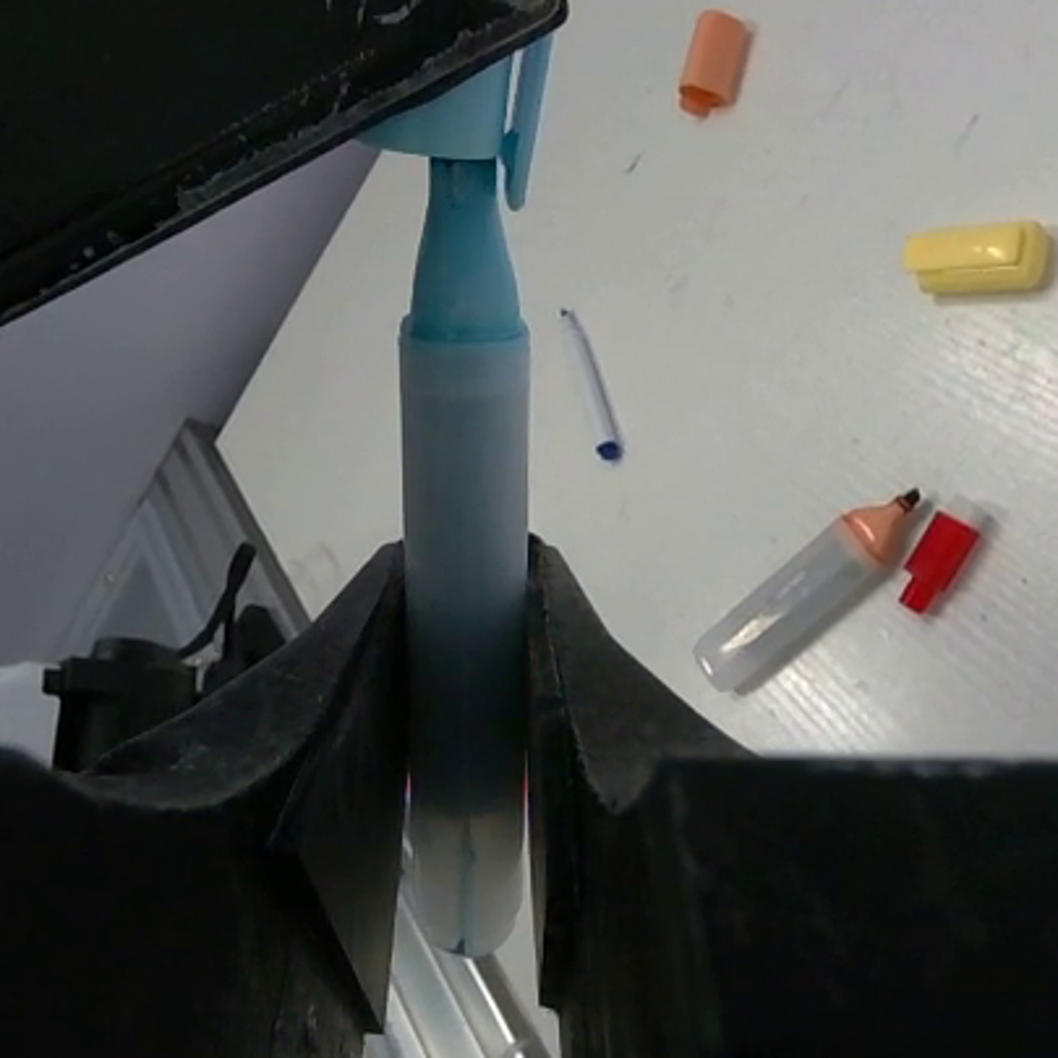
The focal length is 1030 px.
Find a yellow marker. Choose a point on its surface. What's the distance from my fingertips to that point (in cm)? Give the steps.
Where the fingertips would meet: at (469, 569), depth ≈ 14.9 cm
Yellow marker: at (970, 257), depth ≈ 35.1 cm
Ahead = object depth - fingertip depth = 35.1 - 14.9 = 20.2 cm
Right of the fingertips ≈ 16.5 cm
Down from the fingertips ≈ -8.2 cm
Straight-line distance = sqrt(ahead^2 + right^2 + down^2) = sqrt(20.2^2 + 16.5^2 + (-8.2)^2) = 27.3 cm
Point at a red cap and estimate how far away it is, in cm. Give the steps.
Position in the image: (946, 544)
Edges: (906, 607), (964, 517)
Size in the image = sqrt((964 - 906)^2 + (607 - 517)^2) = 107 px
Actual size ≈ 3.5 cm
Depth = focal length * actual size / size in the image = 1030 * 3.5 / 107 = 33.7 cm
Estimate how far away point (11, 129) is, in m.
0.084
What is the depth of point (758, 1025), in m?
0.028
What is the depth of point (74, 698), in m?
0.462
